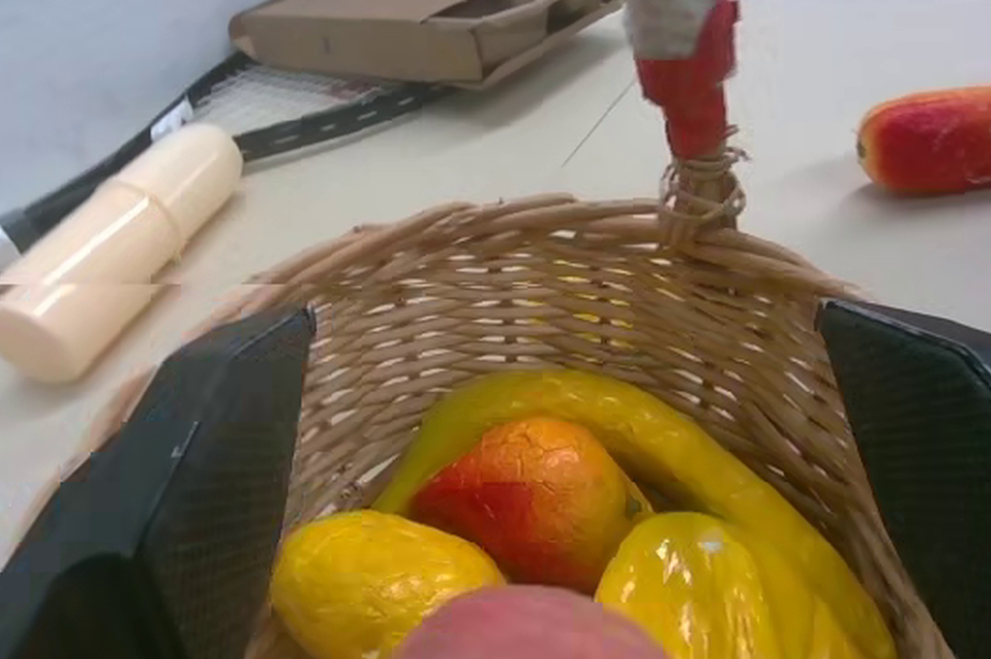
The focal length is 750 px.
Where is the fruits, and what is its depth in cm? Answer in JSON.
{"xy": [530, 499], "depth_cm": 20.2}
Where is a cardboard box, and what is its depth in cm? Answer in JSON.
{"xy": [428, 8], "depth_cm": 57.6}
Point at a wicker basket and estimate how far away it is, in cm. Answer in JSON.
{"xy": [539, 292], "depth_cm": 24.7}
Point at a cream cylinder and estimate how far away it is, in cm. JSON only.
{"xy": [108, 262], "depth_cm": 39.9}
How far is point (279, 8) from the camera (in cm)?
68.7
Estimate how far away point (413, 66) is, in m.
0.58
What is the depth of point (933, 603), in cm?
7.7
